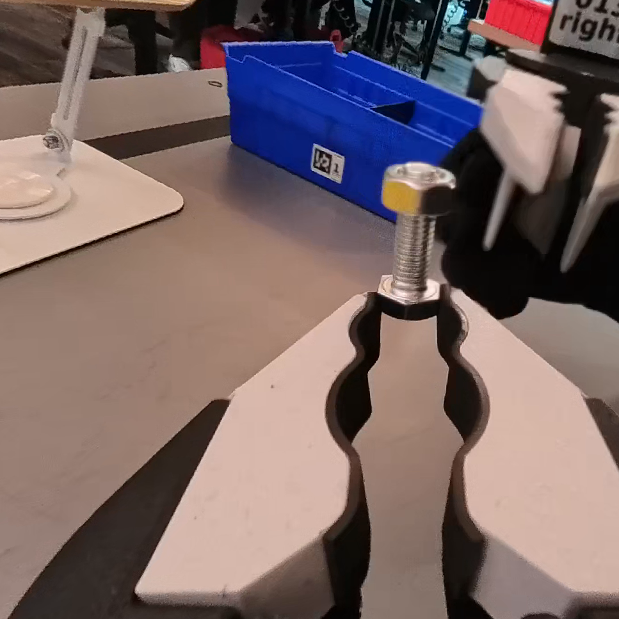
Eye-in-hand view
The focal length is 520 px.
Is point <518, 194> or is point <415, 548> the farther one from the camera?
point <415, 548>
Is point <433, 214> or is point <555, 358> the farther one from the camera?
point <555, 358>
Is point <168, 121> or is point <90, 399> the farther one from the camera?
point <168, 121>
